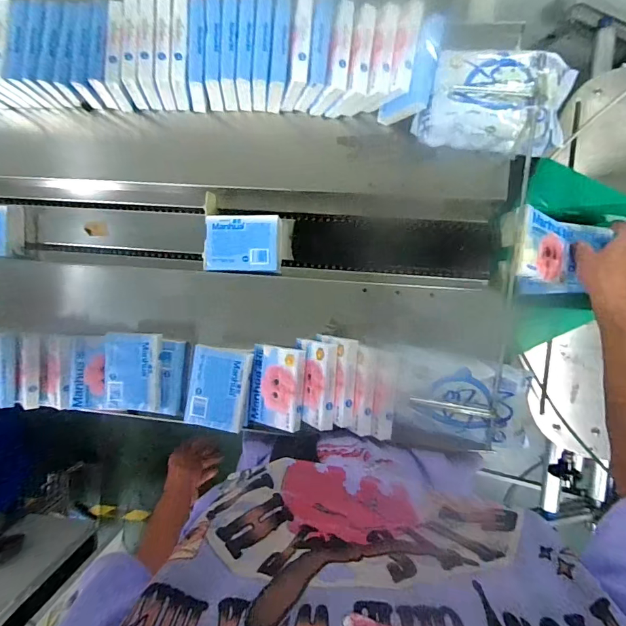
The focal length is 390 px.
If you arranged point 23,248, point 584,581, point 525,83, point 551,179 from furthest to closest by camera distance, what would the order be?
point 23,248 → point 551,179 → point 525,83 → point 584,581

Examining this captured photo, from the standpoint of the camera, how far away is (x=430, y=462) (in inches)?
20.88

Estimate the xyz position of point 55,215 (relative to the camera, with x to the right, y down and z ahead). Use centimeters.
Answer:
(-49.8, -18.8, 76.3)

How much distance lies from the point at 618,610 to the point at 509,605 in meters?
0.060

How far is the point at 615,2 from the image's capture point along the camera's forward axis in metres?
0.802

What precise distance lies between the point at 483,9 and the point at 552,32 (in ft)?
0.621

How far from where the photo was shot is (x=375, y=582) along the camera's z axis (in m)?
0.276

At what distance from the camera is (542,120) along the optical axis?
20.11 inches

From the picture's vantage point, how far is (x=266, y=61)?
1.772ft

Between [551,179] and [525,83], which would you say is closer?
[525,83]

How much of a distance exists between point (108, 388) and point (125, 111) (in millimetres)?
443

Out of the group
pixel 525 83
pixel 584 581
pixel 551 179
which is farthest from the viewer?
pixel 551 179

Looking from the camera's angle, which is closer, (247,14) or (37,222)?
(247,14)

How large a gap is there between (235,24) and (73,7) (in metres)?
0.240

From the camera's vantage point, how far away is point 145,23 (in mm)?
553

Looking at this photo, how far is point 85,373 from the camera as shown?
609mm

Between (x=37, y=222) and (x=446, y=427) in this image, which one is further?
(x=37, y=222)

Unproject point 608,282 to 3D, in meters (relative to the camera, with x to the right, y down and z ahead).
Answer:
(0.361, -0.038, 0.483)

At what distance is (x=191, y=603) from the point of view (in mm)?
272

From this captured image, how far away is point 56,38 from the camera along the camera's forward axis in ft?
1.878

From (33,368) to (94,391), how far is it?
10.1 centimetres

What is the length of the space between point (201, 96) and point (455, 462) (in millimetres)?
637

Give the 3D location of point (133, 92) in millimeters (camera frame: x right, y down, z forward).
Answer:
(-267, -328, 588)
